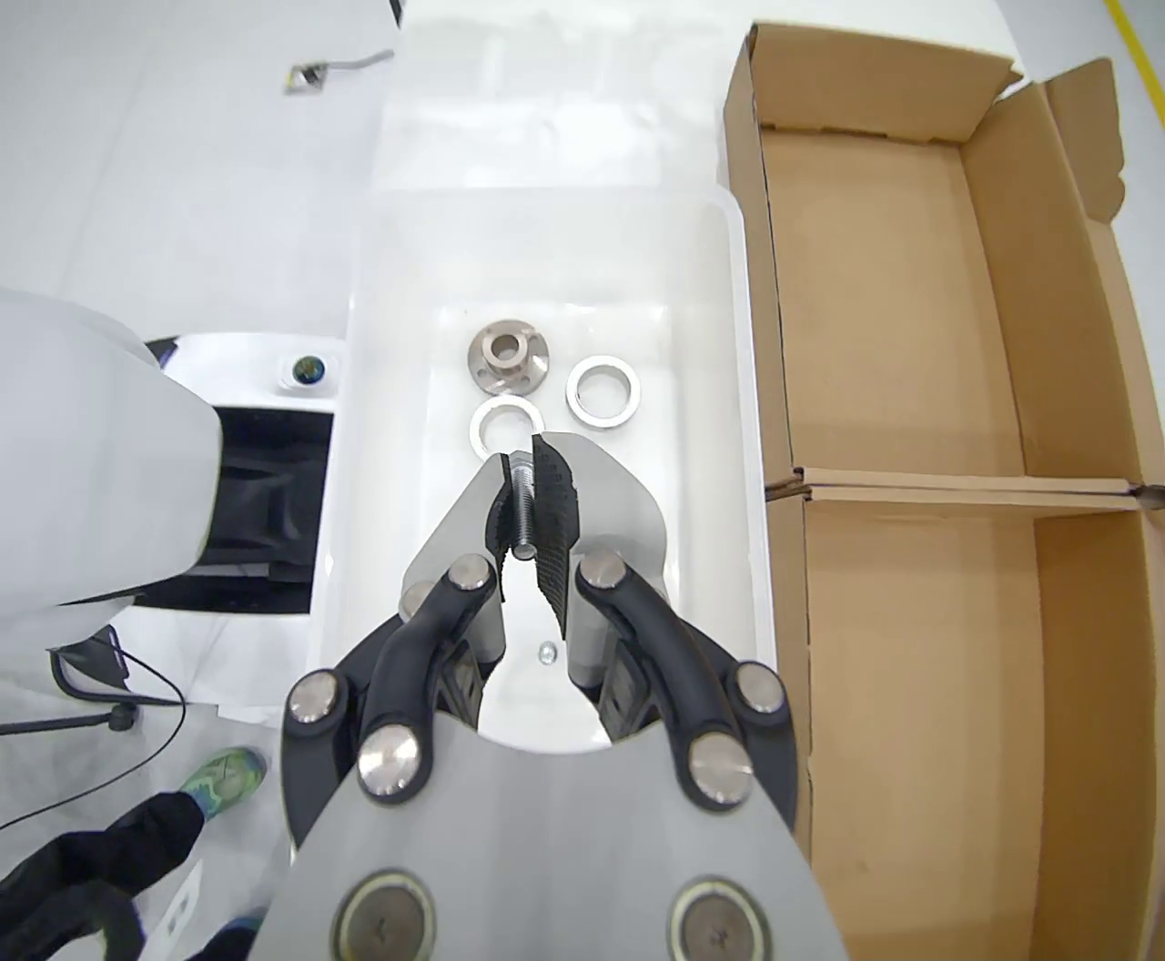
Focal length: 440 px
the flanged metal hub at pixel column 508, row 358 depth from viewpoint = 29.8 cm.
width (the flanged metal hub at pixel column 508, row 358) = 5.5 cm.
